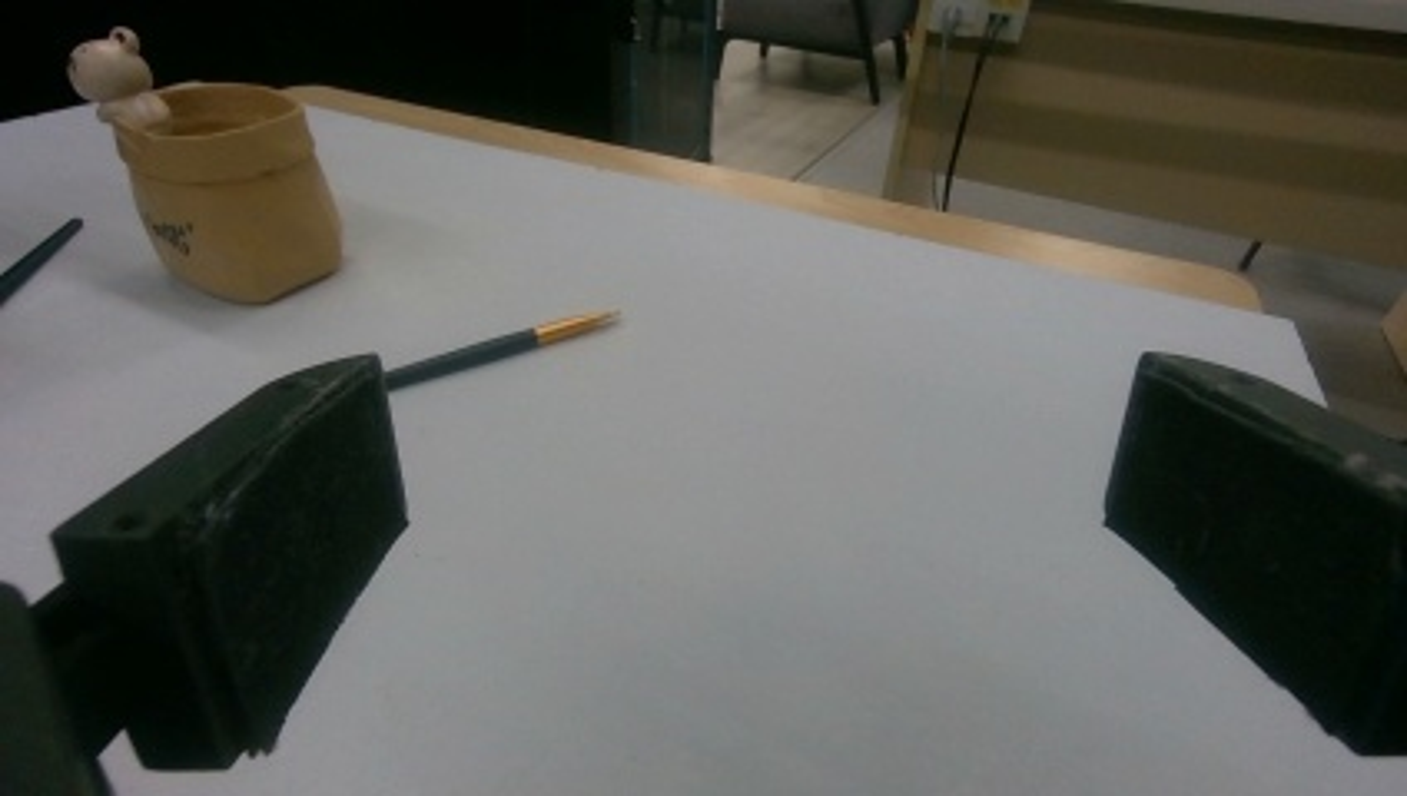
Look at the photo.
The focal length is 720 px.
need width of the tan cup
Use centimeters. A rough figure will do. Approx. 8cm.
How far into the scene is the tan cup, counting from the camera? Use centimeters. A rough figure will do. Approx. 30cm.
Straight-line distance, the tan cup located at (x=230, y=194) to the figurine located at (x=111, y=74)? Use centimeters. A rough figure will do. Approx. 6cm.
how long the tan cup in real life
Use centimeters. A rough figure will do. Approx. 11cm.
